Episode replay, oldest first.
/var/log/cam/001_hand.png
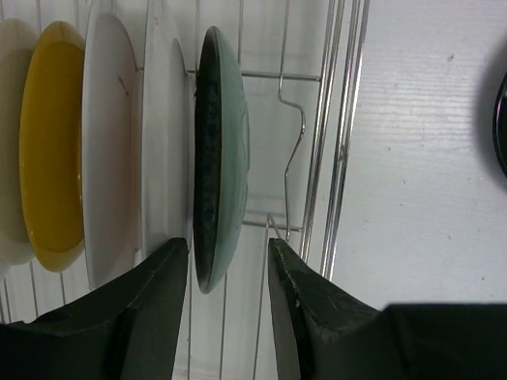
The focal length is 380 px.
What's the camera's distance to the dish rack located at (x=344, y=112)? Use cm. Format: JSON {"answer_cm": 28.0}
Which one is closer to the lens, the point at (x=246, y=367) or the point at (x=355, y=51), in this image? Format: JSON {"answer": "point at (x=355, y=51)"}
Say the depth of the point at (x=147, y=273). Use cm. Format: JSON {"answer_cm": 10.1}
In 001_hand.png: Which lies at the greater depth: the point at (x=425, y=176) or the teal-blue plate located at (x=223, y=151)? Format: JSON {"answer": "point at (x=425, y=176)"}
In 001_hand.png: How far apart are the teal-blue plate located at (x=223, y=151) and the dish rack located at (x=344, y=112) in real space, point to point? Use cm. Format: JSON {"answer_cm": 14.9}
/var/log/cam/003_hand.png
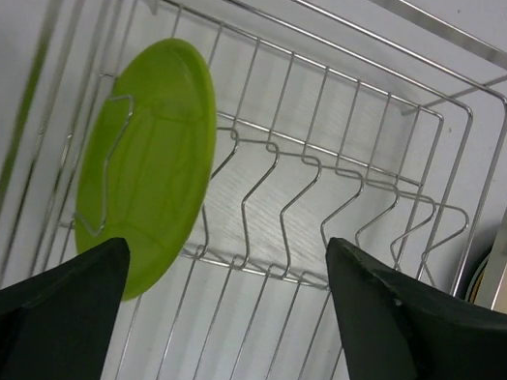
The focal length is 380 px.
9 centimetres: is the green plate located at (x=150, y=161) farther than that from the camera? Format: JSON {"answer": true}
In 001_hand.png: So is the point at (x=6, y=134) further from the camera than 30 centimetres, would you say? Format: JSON {"answer": false}
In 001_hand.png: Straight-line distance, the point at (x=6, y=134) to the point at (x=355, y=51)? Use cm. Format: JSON {"answer_cm": 22.2}
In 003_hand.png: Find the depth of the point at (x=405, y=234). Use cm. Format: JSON {"answer_cm": 36.6}
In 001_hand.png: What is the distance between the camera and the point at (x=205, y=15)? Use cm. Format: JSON {"answer_cm": 27.5}
